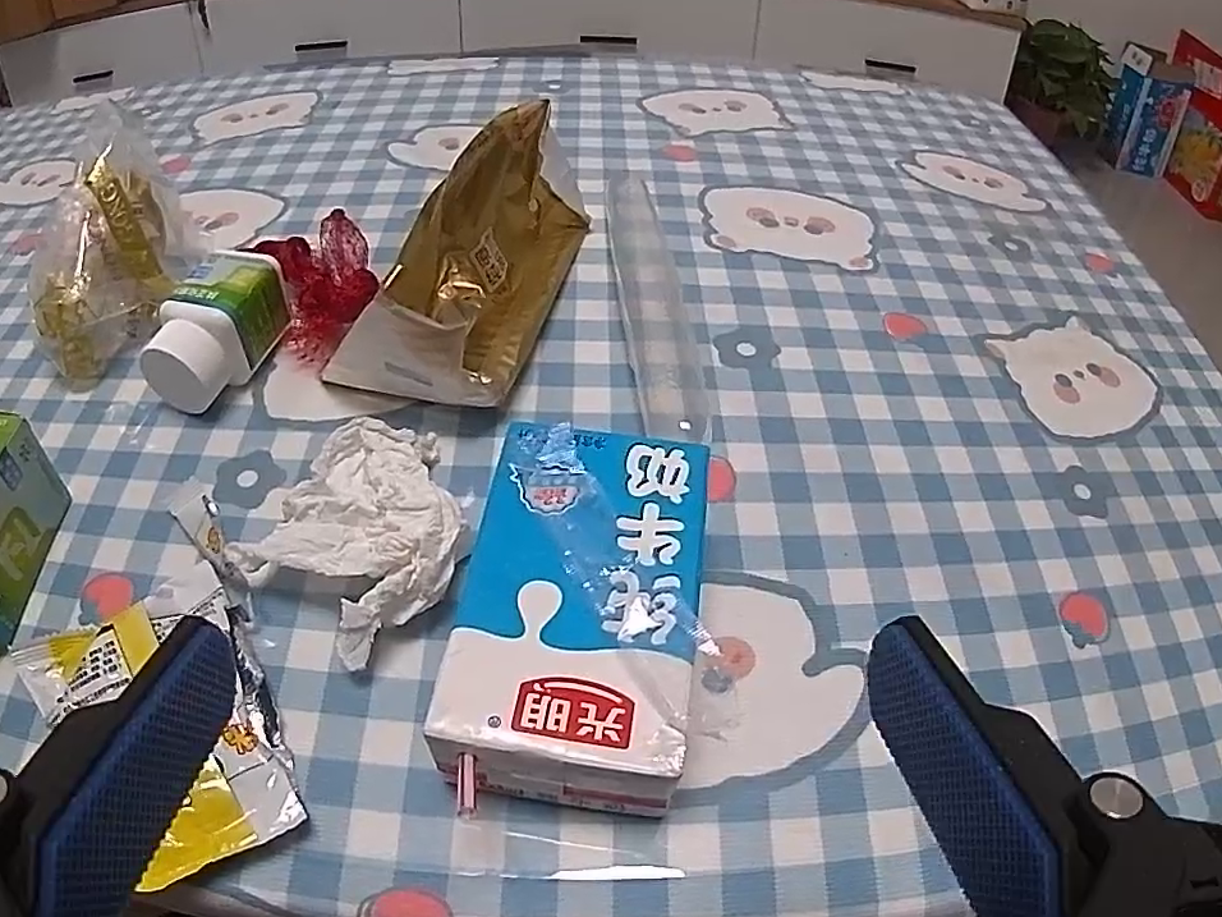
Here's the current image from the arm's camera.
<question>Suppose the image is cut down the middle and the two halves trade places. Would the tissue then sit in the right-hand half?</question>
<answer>yes</answer>
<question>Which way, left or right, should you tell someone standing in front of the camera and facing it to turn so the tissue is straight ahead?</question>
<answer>right</answer>
